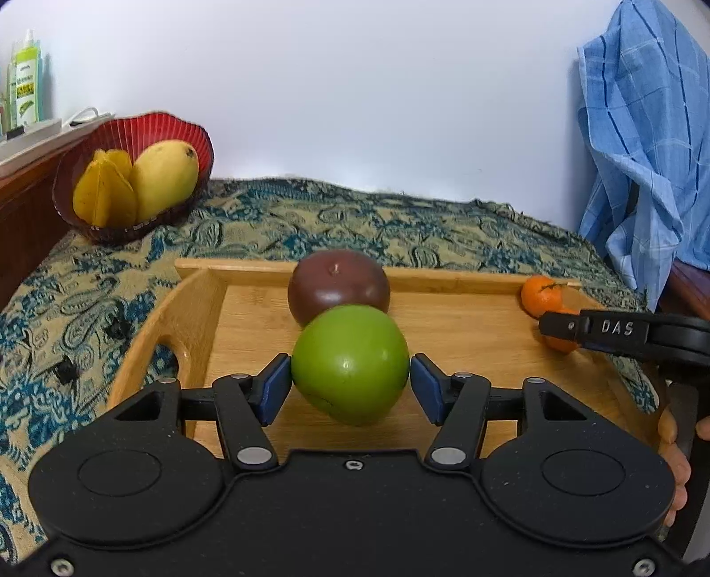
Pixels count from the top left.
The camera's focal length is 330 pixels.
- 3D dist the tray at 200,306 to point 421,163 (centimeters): 49
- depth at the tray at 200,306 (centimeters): 20
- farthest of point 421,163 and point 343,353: point 421,163
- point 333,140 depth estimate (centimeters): 53
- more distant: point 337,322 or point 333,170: point 333,170
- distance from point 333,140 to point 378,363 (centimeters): 48
